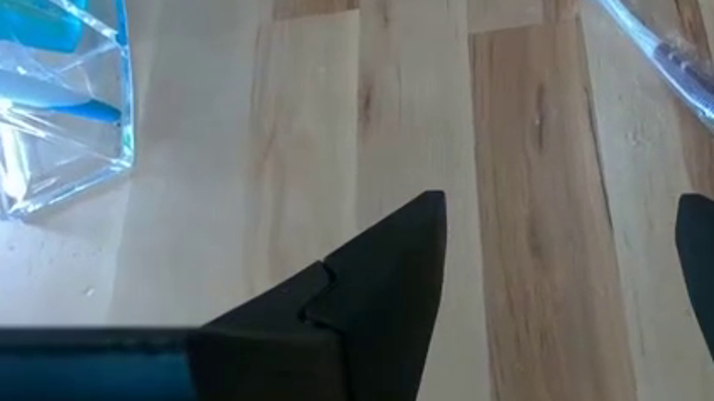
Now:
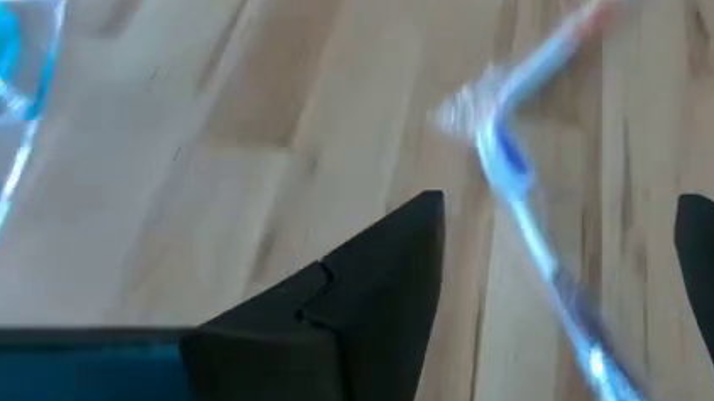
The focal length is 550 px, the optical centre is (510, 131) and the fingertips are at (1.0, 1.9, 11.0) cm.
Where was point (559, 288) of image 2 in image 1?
[663, 61]
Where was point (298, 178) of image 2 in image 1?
[376, 32]
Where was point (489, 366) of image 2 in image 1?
[611, 152]
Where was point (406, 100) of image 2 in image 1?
out of view
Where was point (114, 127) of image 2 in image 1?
[193, 32]
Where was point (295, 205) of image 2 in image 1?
[381, 56]
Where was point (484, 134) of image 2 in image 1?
out of view
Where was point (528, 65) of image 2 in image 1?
out of view
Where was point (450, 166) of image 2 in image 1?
out of view
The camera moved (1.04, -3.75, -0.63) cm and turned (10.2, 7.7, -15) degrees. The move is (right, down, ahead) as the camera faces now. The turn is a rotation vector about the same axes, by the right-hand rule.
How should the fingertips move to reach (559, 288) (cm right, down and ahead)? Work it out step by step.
Match in image 1: (663, 61)
Lens distortion: small
Corrected for the turn = (663, 61) rotated by (-10.2, -7.7, 15) degrees = (586, 190)
Parallax in y = 190 - 288 = -98 px
Pixels from centre = 190 - 131 = 59 px
Depth = (focal length * move down - pixels from centre * move ahead) / parallax = (550 * (-3.75) - 59 * (-0.63)) / (-98) = (-2062.5 - (-37.17)) / (-98) = -2025.33 / (-98) = 20.7 cm
Right of the camera = (x - centre x) * depth / focal length = (559 - 510) * 20.7 / 550 = 1.8 cm
Down from the camera = (y - centre y) * depth / focal length = (288 - 131) * 20.7 / 550 = 5.9 cm
Offset = (right, down, depth) - fingertips = (1.8, 5.9, 20.7) - (1.0, 1.9, 11.0) = (0.8, 4.0, 9.7) cm
Would closing now pinch that exact spot? no
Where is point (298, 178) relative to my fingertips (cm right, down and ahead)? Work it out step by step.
Match in image 1: (376, 32)
Lens distortion: small
Corrected for the turn = (376, 32) rotated by (-10.2, -7.7, 15) degrees = (318, 87)
Parallax in y = 87 - 178 = -91 px
Pixels from centre = 87 - 131 = -44 px
Depth = (focal length * move down - pixels from centre * move ahead) / parallax = (550 * (-3.75) - (-44) * (-0.63)) / (-91) = (-2062.5 - 27.72) / (-91) = -2090.22 / (-91) = 23.0 cm
Right of the camera = (x - centre x) * depth / focal length = (298 - 510) * 23.0 / 550 = -8.9 cm
Down from the camera = (y - centre y) * depth / focal length = (178 - 131) * 23.0 / 550 = 2.0 cm
Offset = (right, down, depth) - fingertips = (-8.9, 2.0, 23.0) - (1.0, 1.9, 11.0) = (-9.9, 0.1, 12.0) cm
Would closing now pinch that exact spot? no
